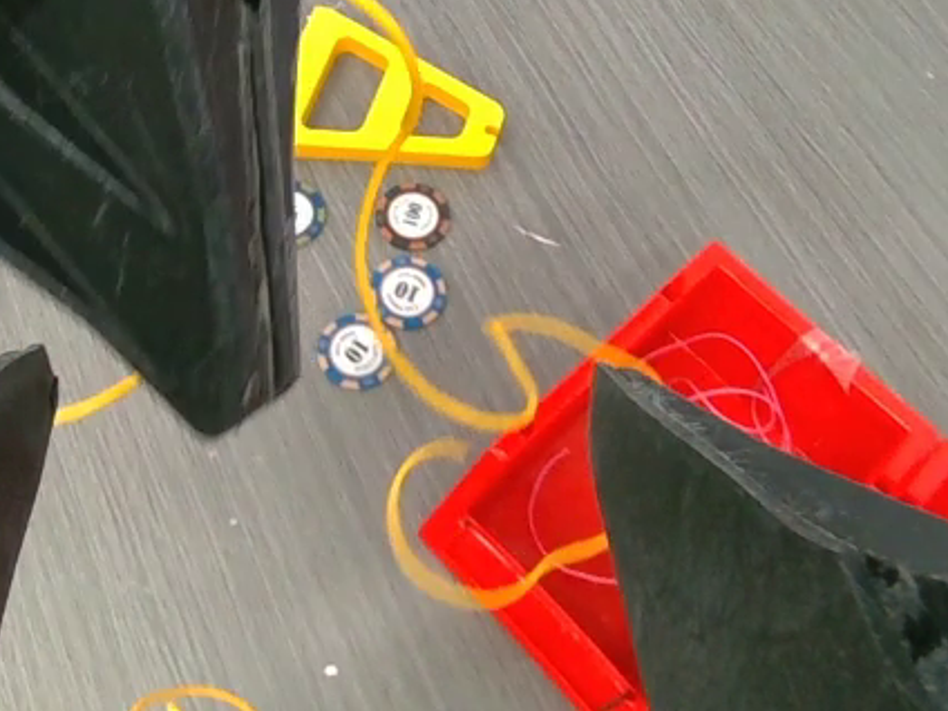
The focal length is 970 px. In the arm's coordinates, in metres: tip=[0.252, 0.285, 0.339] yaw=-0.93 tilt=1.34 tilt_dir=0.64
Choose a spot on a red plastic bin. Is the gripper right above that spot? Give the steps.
Red plastic bin: at (727, 340)
Where the gripper would land: (333, 623)
Error right in the image ≈ 0.181 m
Error up in the image ≈ 0.117 m
Image right, in the arm's axes = (cos(yaw), sin(yaw)) = (cos(-0.93), sin(-0.93)) = (0.598, -0.802)
Image up, in the arm's axes = (-sin(yaw), cos(yaw)) = (0.802, 0.598)
Move = error right × image right + error up × image up = 0.181 × (0.598, -0.802) + 0.117 × (0.802, 0.598) = (0.202, -0.075) m
New position = tip + move = (0.252, 0.285) + (0.202, -0.075) = (0.454, 0.210) m
Length of the move = √(0.202² + (-0.075)²) = 0.215 m
Lined up (within 0.02 m)? 0.215 ≥ 0.02, so no
